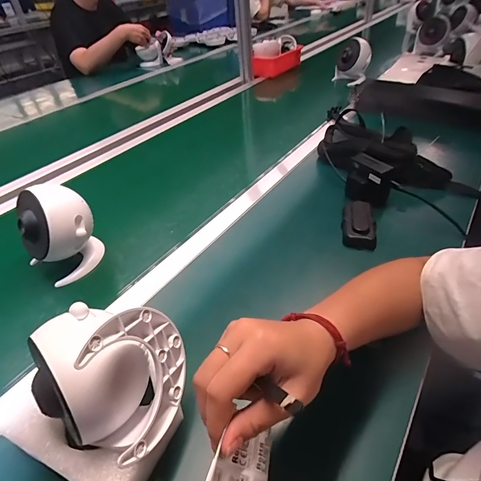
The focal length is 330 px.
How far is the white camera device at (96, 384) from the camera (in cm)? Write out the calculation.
Edge pixels: (123, 311), (122, 466)
Actual size ≈ 13.6 cm
Size in pixels = √((123 − 122)² + (466 − 311)²) = 155 px
Distance from the camera = focal length × actual size / size in pixels = 330 × 13.6 / 155 = 29.0 cm
